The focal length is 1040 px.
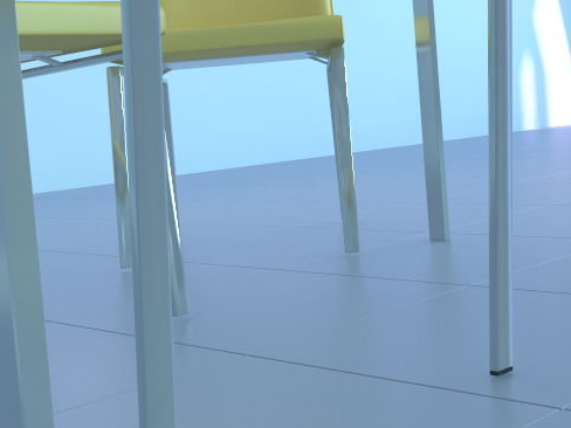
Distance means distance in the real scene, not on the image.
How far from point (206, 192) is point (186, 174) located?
0.97m

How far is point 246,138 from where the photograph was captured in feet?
14.3

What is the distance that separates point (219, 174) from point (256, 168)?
23cm

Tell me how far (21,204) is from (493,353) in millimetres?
544

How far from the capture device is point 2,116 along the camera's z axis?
0.44 meters

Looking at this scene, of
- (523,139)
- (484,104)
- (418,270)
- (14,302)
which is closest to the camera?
(14,302)

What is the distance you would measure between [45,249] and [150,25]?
1486mm

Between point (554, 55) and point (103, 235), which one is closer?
point (103, 235)

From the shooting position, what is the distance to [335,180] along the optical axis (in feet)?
10.5

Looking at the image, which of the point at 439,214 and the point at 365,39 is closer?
the point at 439,214

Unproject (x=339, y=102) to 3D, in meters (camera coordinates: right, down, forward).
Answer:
(0.09, -0.18, 1.63)

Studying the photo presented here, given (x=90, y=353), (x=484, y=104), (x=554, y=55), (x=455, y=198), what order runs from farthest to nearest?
1. (x=554, y=55)
2. (x=484, y=104)
3. (x=455, y=198)
4. (x=90, y=353)

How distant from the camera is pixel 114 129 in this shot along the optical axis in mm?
1657

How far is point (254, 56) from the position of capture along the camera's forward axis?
1.76 m

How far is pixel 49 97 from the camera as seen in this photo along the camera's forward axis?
147 inches

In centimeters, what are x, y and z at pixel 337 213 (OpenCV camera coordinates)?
(11, 0, 227)

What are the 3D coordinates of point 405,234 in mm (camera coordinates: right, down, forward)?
(212, 36, 1841)

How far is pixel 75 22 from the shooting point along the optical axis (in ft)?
3.68

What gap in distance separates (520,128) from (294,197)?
3.17m

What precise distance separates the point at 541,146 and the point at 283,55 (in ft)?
8.20

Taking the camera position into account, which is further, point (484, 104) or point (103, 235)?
point (484, 104)

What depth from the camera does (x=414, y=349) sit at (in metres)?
1.01

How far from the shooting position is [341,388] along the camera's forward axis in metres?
0.90
